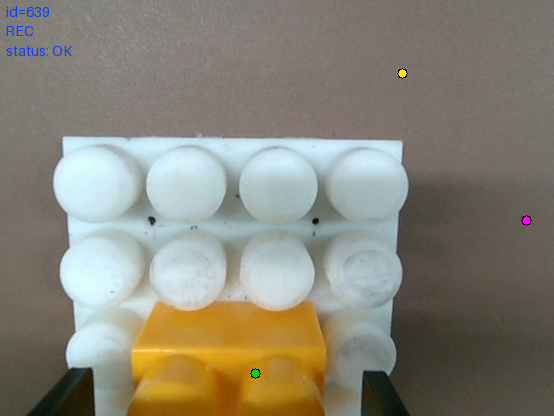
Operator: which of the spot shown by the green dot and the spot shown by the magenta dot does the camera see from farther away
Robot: The spot shown by the magenta dot.
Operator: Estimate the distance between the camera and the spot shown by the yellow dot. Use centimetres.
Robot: 17.3 centimeters.
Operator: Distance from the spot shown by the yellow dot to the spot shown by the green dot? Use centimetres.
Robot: 12.0 centimeters.
